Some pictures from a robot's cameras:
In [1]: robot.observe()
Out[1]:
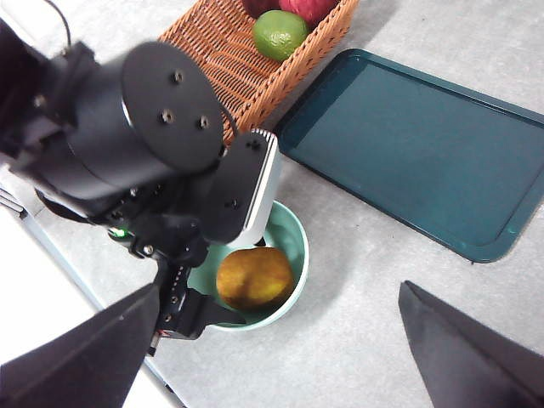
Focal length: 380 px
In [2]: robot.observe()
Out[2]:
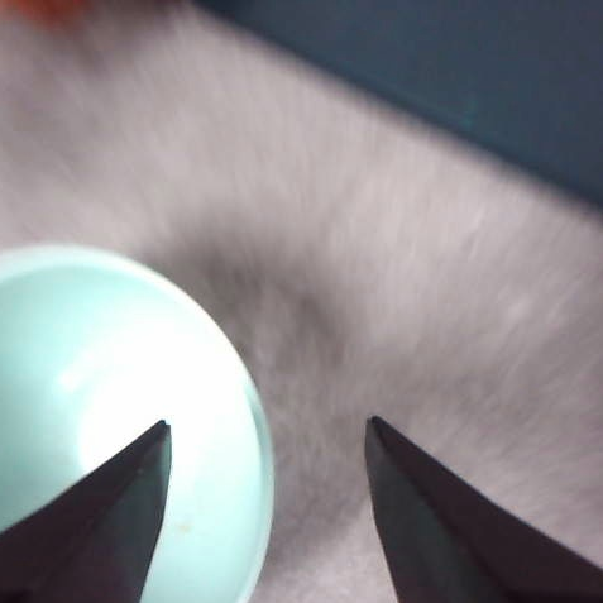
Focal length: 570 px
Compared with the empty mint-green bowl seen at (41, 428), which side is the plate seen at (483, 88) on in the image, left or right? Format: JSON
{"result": "right"}

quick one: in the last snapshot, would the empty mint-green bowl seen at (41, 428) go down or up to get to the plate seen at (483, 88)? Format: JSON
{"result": "up"}

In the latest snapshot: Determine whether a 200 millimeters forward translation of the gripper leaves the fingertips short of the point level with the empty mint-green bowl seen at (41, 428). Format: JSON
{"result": false}

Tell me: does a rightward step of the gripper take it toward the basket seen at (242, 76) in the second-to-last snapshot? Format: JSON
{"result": false}

